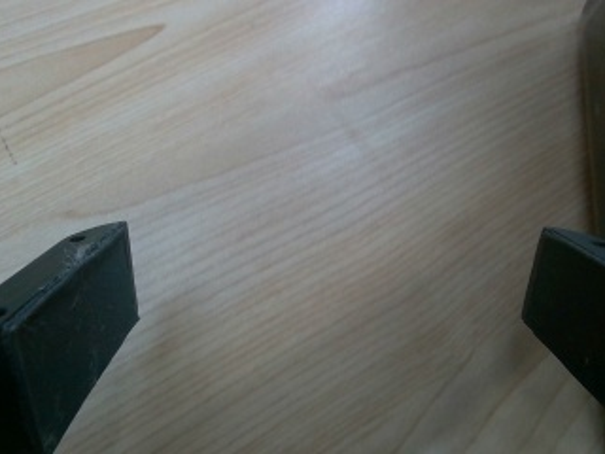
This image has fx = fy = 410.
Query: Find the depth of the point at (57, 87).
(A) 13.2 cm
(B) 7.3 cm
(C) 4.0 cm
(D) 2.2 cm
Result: A
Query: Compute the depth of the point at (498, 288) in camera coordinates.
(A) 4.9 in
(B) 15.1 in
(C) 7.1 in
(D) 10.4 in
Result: A
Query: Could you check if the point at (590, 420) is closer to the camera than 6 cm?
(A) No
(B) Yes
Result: A
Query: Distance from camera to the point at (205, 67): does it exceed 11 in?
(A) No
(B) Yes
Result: A
